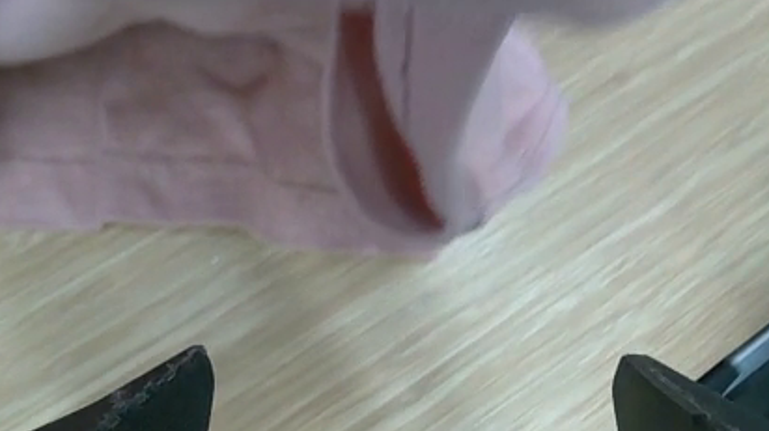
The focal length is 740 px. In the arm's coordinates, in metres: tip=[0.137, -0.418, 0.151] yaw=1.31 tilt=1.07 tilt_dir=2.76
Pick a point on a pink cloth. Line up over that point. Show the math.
Pink cloth: at (267, 105)
Where the gripper would land: (343, 394)
Error right in the image ≈ -0.032 m
Error up in the image ≈ 0.108 m
Image right, in the arm's axes = (cos(yaw), sin(yaw)) = (cos(1.31), sin(1.31)) = (0.258, 0.966)
Image up, in the arm's axes = (-sin(yaw), cos(yaw)) = (-0.966, 0.258)
Move = error right * image right + error up * image up = -0.032 * (0.258, 0.966) + 0.108 * (-0.966, 0.258) = (-0.113, -0.003) m
Target = tip + move = (0.137, -0.418) + (-0.113, -0.003) = (0.024, -0.421) m
Length of the move = sqrt((-0.113)^2 + (-0.003)^2) = 0.113 m
Lined up already (within 0.02 m)? 0.113 >= 0.02, so no
